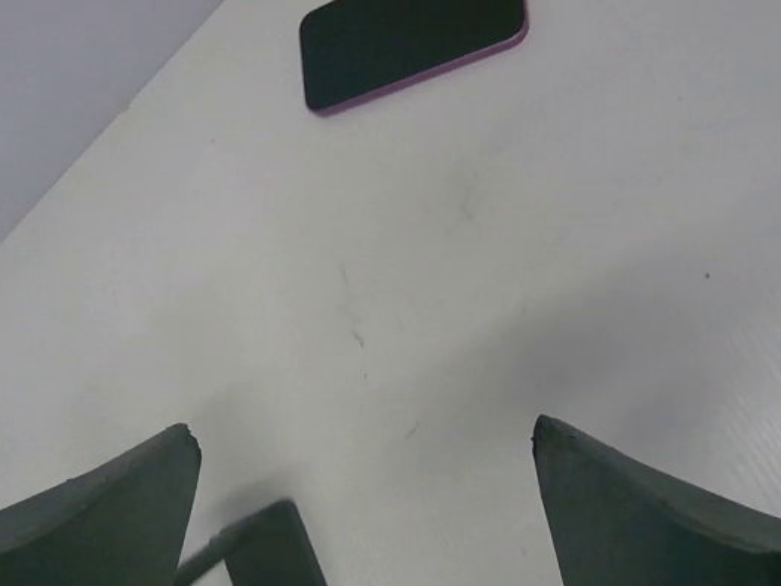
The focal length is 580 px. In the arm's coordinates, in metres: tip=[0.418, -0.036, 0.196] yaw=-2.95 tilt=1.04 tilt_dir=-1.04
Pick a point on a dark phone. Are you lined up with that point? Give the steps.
Dark phone: pixel (363, 48)
Going straight down, the gripper lands at: (543, 414)
Offset right in the image ≈ -0.101 m
Offset up in the image ≈ 0.229 m
Image right, in the arm's axes = (cos(yaw), sin(yaw)) = (cos(-2.95), sin(-2.95)) = (-0.982, -0.190)
Image up, in the arm's axes = (-sin(yaw), cos(yaw)) = (0.190, -0.982)
Move = offset right · image right + offset up · image up = -0.101 · (-0.982, -0.190) + 0.229 · (0.190, -0.982) = (0.143, -0.206) m
Goal = tip + move = (0.418, -0.036) + (0.143, -0.206) = (0.561, -0.242) m
Distance to move = √(0.143² + (-0.206)²) = 0.251 m
Lined up (within 0.02 m)? 0.251 ≥ 0.02, so no
